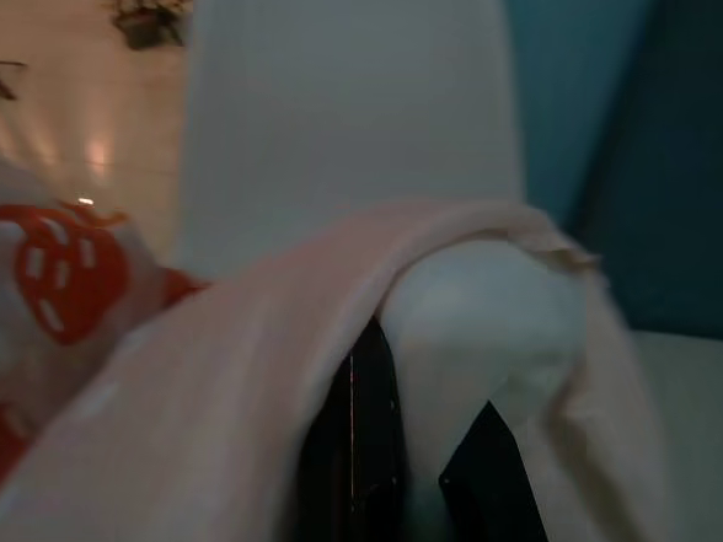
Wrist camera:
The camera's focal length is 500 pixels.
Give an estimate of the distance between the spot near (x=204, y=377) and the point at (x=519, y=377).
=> approx. 6.0 cm
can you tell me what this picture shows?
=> a dim, blurry close-up of dark gripper fingers at a white, rounded thing wrapped in pale pinkish cloth, with a patterned red and white fabric on the left and blue-green surfaces on the right.
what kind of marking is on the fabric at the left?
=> a red-orange rounded shape with small white dashes
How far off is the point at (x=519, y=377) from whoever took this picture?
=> approx. 9.0 cm
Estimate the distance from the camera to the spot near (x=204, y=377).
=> approx. 9.9 cm
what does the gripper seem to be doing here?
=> it seems to be handling some pale fabric with something white and rounded inside it.
